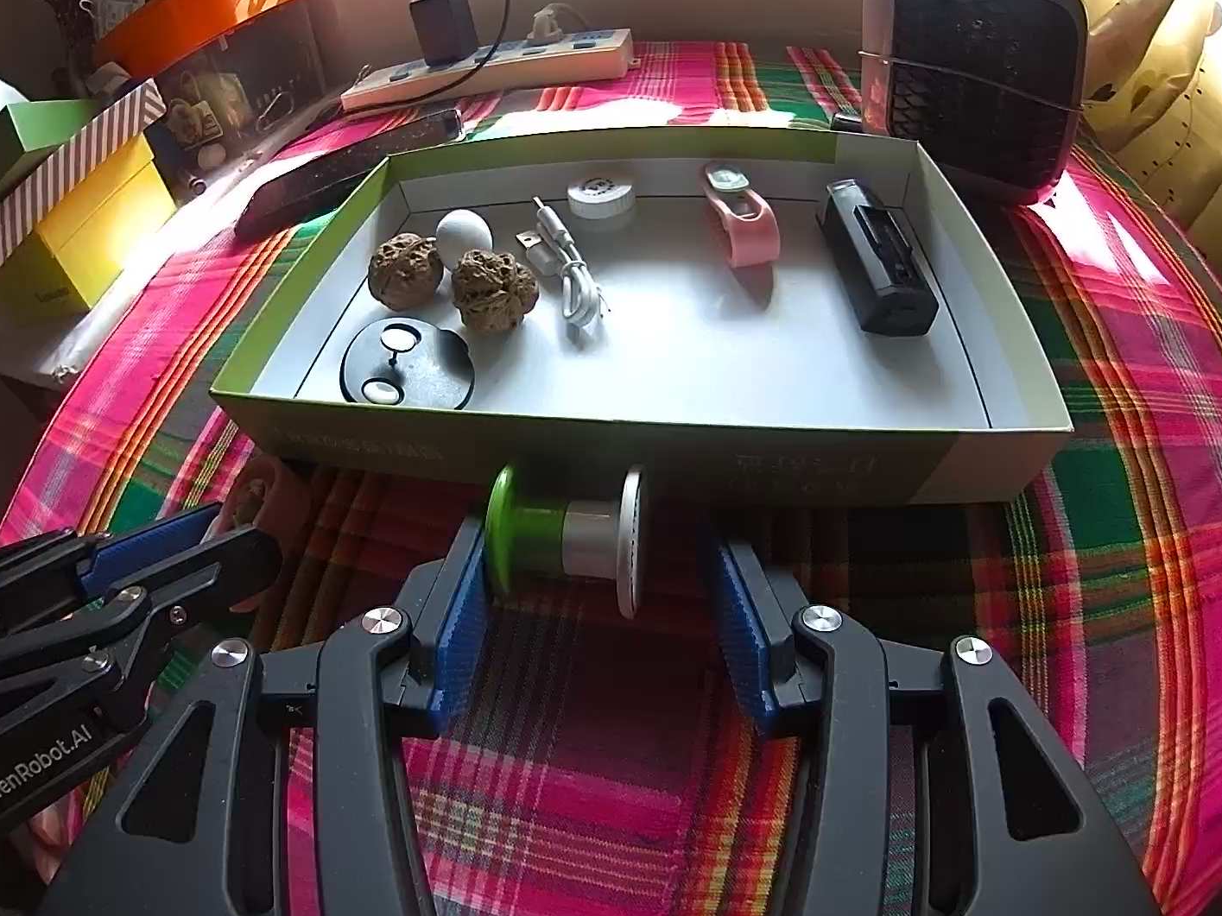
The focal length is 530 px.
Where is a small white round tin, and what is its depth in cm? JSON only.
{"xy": [600, 196], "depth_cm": 19.6}
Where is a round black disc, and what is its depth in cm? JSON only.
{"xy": [408, 364], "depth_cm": 15.4}
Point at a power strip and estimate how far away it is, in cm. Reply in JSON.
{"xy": [497, 65], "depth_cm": 35.6}
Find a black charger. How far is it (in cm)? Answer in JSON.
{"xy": [442, 22], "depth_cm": 34.9}
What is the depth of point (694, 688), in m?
0.10
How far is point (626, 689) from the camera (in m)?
0.11
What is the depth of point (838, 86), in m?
0.32
